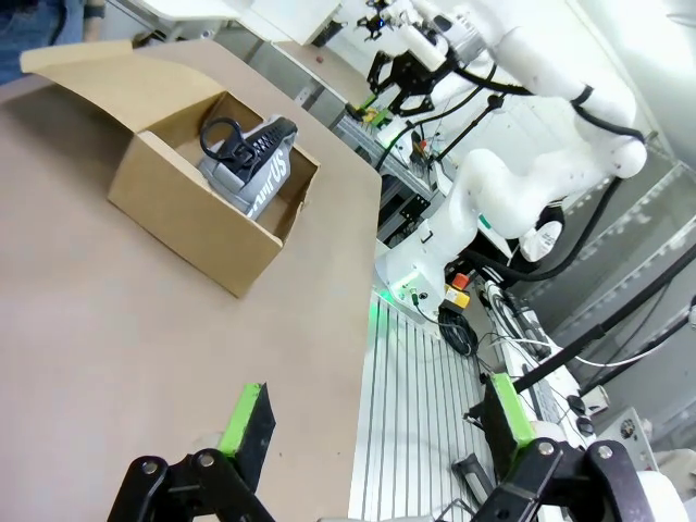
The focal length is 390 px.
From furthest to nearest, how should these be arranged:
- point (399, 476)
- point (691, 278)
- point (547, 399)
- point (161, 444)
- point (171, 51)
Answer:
point (691, 278) → point (547, 399) → point (171, 51) → point (399, 476) → point (161, 444)

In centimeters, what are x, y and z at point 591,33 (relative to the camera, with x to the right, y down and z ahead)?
(204.0, -197.4, 246.3)

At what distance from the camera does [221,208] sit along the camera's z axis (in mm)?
351

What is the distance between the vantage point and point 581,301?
10.117ft

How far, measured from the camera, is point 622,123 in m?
0.550

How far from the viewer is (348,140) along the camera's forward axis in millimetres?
1759

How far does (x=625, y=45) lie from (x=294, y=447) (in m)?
3.428

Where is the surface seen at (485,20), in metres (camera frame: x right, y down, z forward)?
(0.204, -0.369, 0.485)

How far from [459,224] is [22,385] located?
0.833m

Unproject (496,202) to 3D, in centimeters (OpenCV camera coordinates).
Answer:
(31.1, -13.6, 78.7)

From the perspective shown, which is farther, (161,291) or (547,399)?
(547,399)

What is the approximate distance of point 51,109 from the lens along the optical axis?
356 mm

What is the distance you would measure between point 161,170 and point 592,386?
1506 mm

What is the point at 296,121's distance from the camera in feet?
2.786

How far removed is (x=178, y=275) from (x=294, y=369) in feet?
0.503

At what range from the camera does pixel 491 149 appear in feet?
10.887

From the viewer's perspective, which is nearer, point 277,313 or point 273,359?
point 273,359

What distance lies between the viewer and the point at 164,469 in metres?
0.089

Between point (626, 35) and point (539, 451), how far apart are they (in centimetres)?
328.7

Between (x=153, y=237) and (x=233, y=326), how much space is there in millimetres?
125

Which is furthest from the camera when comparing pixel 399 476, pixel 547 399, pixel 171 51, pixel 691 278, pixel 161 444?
pixel 691 278

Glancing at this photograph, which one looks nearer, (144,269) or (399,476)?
(144,269)

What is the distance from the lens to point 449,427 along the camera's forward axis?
2.536ft
